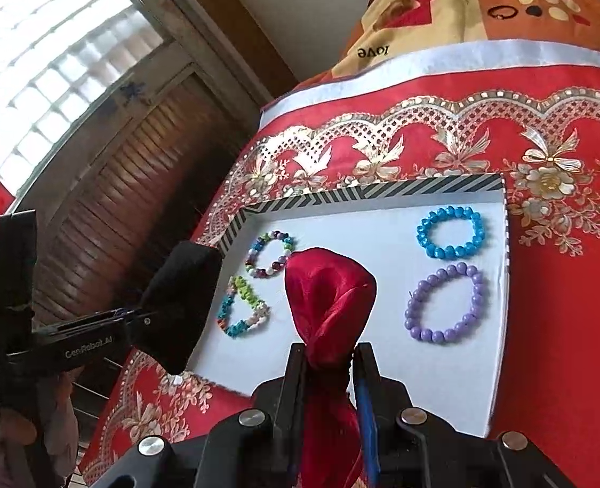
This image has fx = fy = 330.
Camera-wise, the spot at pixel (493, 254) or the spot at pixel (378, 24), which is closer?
It looks like the spot at pixel (493, 254) is nearer.
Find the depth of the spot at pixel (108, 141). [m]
Looks like 0.537 metres.
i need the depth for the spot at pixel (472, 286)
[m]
The camera is 0.235 metres from the spot at pixel (472, 286).
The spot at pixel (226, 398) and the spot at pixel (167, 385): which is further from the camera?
The spot at pixel (167, 385) is deeper.
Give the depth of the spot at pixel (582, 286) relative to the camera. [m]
Around 0.179 metres.
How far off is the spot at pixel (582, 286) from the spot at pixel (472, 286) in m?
Roughly 0.094 metres in a straight line.
